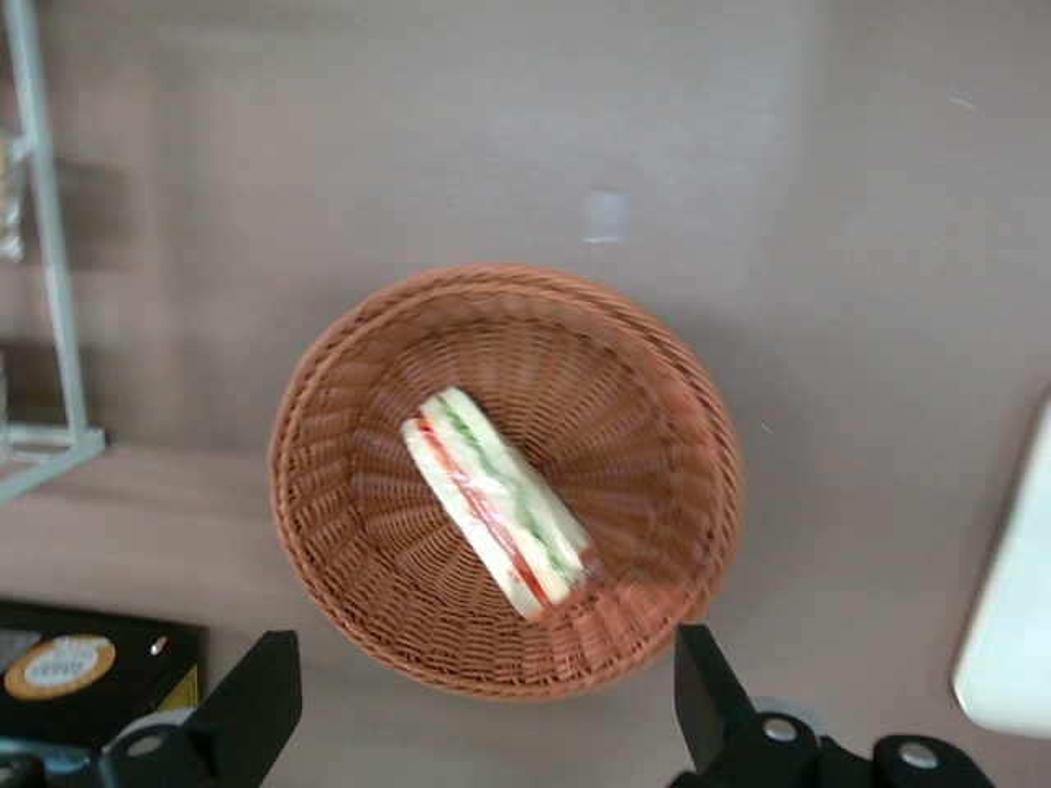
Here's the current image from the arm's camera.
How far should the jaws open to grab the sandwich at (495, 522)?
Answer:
0.054 m
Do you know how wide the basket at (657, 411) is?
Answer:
0.292 m
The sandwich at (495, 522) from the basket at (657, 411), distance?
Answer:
0.135 m
